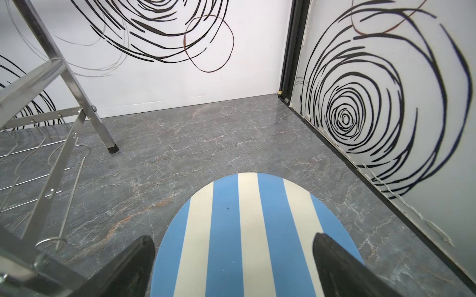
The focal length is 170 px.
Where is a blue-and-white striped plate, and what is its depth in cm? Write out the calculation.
Pixel: (235, 248)
Opposite edges: (164, 234), (348, 234)
Span in the image = 348 - 164 = 184 px
Physical span ≈ 19.9 cm
Distance = focal length · physical span / span in the image = 170 · 19.9 / 184 = 18.4 cm
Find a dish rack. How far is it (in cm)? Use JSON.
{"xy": [52, 284], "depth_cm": 10.8}
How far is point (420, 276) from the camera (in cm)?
15.7
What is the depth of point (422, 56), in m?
0.205
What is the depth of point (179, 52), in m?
0.406
